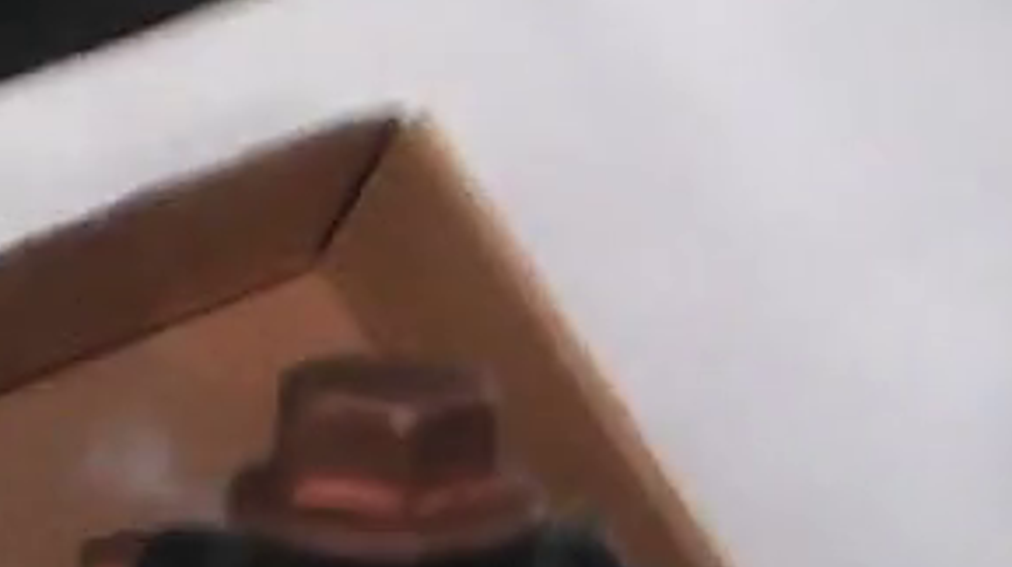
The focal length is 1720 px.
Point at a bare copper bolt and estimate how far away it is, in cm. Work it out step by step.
Location: (379, 474)
Edges: (383, 362), (383, 561)
Size in the image = 561 - 362 = 199 px
Physical size ≈ 1.3 cm
Depth = focal length * physical size / size in the image = 1720 * 1.3 / 199 = 11.2 cm
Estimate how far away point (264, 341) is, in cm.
25.1
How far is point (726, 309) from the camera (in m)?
0.27
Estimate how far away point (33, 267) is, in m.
0.22
